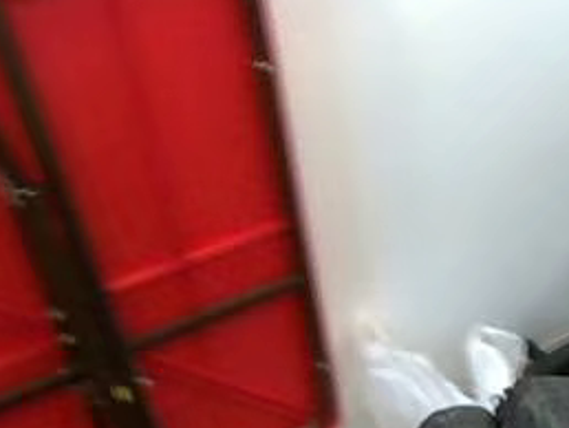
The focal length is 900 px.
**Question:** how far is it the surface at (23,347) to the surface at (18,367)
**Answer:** About 20 mm.

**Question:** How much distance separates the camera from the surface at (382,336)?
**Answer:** About 1158 mm.

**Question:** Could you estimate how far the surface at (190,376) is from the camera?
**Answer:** About 974 mm.

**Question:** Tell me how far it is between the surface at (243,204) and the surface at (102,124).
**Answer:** About 161 mm.

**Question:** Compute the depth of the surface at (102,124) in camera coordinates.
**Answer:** About 850 mm.

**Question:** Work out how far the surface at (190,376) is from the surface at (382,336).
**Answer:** About 290 mm.

